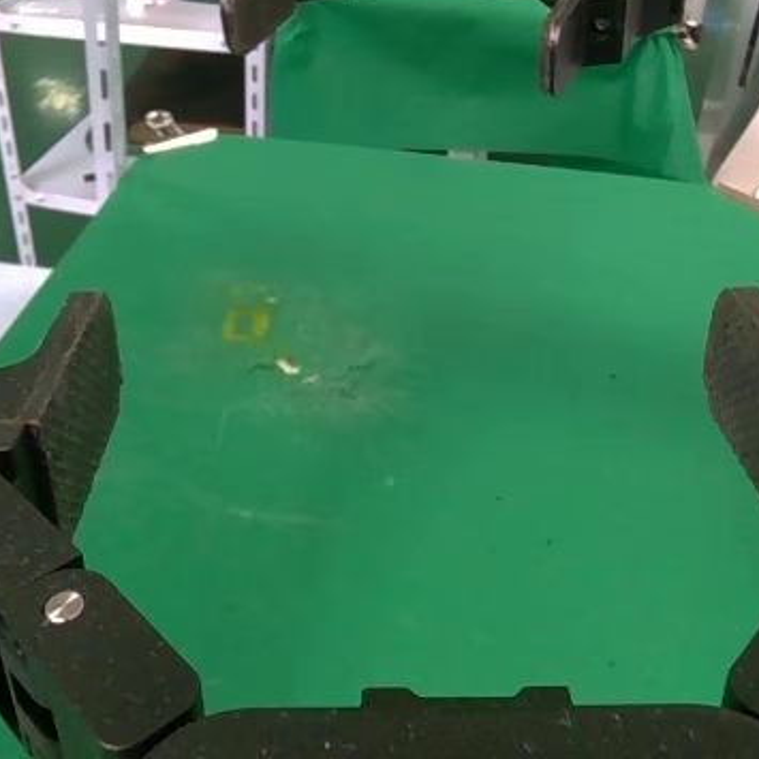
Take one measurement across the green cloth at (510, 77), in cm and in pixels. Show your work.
Actual size ≈ 54.8 cm
Opposite edges: (275, 52), (687, 97)
Size in the image = √((687 - 275)² + (97 - 52)²) = 414 px
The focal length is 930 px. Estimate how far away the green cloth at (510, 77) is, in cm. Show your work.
Depth = focal length · actual size / size in the image = 930 · 54.8 / 414 = 123.1 cm
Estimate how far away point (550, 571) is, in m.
0.481
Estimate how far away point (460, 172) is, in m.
0.823
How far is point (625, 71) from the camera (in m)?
1.264
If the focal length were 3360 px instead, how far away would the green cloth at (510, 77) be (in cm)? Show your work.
Depth = focal length · actual size / size in the image = 3360 · 54.8 / 414 = 444.8 cm
